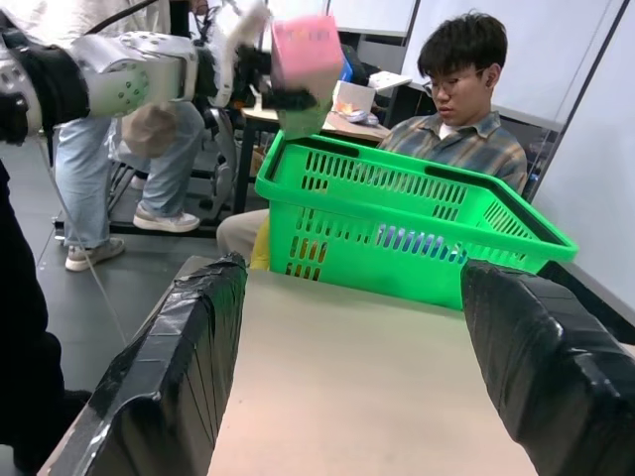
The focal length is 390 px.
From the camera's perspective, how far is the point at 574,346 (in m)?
0.061

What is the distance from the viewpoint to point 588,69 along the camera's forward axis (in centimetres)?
103.5

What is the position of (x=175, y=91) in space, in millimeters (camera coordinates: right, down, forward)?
(-134, -142, 377)

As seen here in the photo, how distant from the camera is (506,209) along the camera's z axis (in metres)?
0.646

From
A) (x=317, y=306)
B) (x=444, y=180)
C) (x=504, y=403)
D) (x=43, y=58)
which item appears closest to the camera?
(x=504, y=403)

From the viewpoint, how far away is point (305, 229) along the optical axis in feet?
1.589

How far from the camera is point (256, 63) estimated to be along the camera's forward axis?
379 mm

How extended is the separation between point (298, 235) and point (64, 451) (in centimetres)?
43.8

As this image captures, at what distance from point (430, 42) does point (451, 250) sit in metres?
0.695

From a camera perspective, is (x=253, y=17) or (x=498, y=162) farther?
(x=498, y=162)

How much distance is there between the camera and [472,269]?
96 millimetres

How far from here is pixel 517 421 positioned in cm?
7.3

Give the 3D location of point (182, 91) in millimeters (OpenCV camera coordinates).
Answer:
(-129, -144, 384)

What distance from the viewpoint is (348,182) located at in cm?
72.5

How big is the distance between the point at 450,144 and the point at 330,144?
446 mm

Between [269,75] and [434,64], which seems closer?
[269,75]

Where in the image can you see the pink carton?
[304, 52]

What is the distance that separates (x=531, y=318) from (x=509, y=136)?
1.060 metres

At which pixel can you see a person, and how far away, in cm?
(466, 128), 98.8 cm
